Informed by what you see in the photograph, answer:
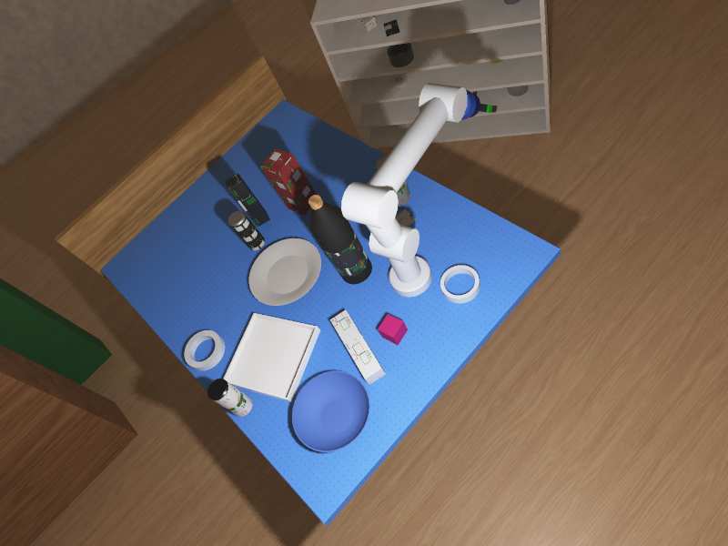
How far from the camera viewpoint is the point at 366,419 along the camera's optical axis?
1294 millimetres

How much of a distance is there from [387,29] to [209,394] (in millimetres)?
1612

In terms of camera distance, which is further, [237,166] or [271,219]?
[237,166]

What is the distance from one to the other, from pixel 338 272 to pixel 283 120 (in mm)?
716

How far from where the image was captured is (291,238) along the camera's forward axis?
165.1 centimetres

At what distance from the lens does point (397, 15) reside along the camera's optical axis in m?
2.29

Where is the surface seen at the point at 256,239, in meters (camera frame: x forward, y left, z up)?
(1.661, 0.310, 0.095)

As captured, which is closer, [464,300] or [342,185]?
[464,300]

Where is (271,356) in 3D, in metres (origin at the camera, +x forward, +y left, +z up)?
(1.493, 0.239, -0.215)

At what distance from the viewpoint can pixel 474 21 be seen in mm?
2139

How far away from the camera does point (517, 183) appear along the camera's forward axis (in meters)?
2.42

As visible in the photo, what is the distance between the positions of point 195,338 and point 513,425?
3.512ft

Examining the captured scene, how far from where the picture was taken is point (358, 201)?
116.7cm

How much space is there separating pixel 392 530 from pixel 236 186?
1191 millimetres

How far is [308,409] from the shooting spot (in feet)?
4.49

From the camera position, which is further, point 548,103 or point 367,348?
point 548,103

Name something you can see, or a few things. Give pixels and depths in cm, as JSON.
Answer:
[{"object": "box", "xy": [288, 180], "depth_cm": 160.0}, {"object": "bowl", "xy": [330, 411], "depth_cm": 136.4}]

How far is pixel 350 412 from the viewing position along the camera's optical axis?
1348 millimetres
